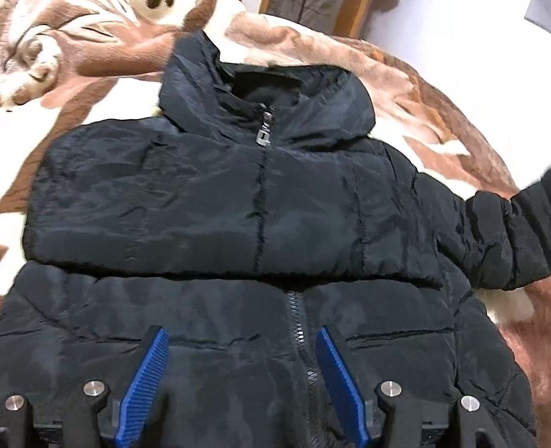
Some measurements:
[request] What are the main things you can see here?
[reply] A black jacket, a patterned blanket and gripper fingers
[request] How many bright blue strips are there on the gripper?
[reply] Two
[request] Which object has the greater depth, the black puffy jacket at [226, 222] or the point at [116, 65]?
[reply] point at [116, 65]
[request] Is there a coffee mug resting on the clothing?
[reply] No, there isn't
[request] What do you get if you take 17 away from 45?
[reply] 28
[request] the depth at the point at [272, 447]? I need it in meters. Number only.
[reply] 0.139
